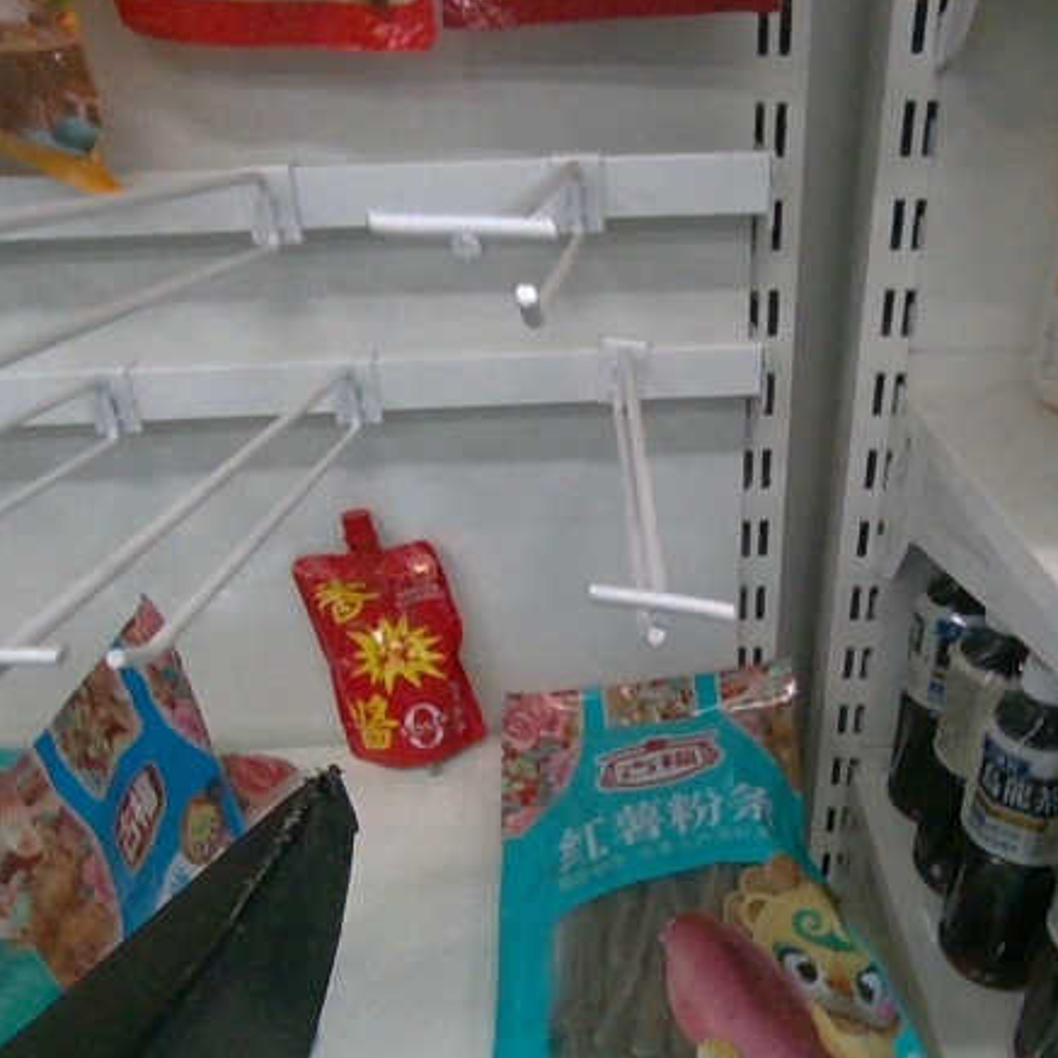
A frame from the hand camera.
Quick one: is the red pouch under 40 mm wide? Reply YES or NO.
NO
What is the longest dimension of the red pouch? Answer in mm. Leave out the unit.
177
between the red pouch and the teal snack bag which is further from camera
red pouch
